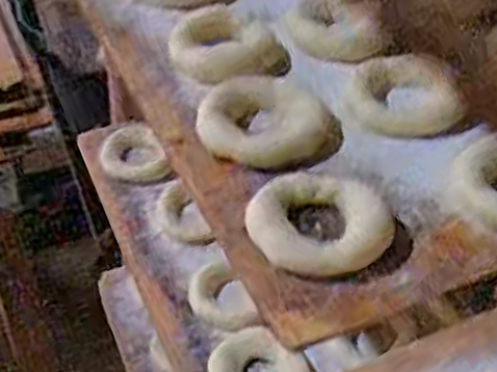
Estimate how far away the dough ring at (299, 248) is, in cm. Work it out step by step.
Opposite edges: (245, 225), (396, 225)
True size ≈ 6.5 cm
Size in the image = 396 − 245 = 151 px
Focal length ≈ 800 px
Distance = focal length × true size / size in the image = 800 × 6.5 / 151 = 34.4 cm
